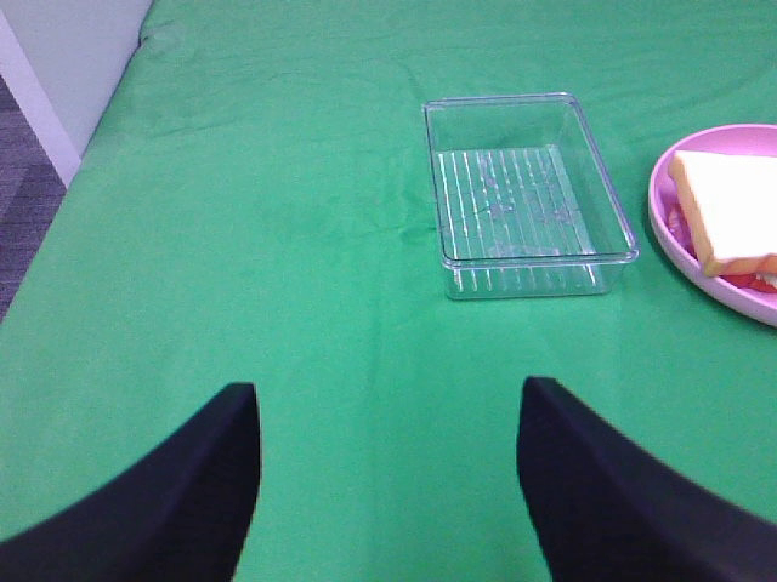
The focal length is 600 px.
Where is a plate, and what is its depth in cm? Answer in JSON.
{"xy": [667, 206], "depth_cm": 48.4}
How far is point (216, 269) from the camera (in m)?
0.464
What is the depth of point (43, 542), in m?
0.066
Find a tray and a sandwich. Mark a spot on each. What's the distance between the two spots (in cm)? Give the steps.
Tray: pixel (525, 195), depth ≈ 51.0 cm
Sandwich: pixel (729, 212), depth ≈ 43.0 cm
Offset in the image plane ≈ 12.7 cm
Depth offset = 51.0 - 43.0 = 8.0 cm
Total distance = √(offset in the image plane² + depth offset²) = √(12.7² + 8.0²) = 15.0 cm
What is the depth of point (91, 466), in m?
0.365
